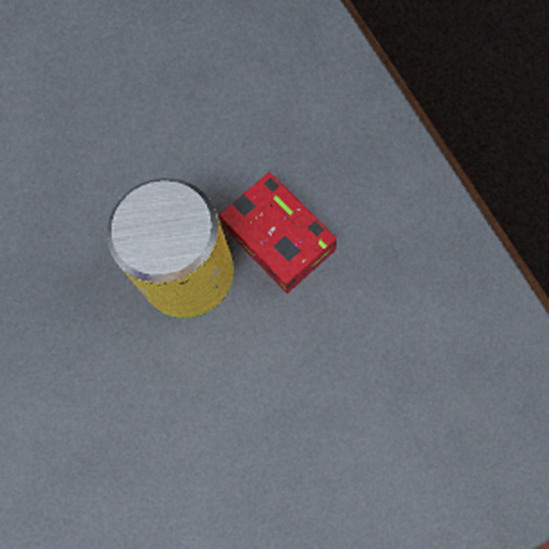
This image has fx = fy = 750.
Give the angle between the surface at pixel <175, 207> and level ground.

around 0 degrees

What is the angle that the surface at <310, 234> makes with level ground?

around 0 degrees

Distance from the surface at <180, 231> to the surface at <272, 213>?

around 106 mm

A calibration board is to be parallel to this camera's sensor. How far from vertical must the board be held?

around 73 degrees

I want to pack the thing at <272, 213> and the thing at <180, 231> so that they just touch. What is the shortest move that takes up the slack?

around 9 mm

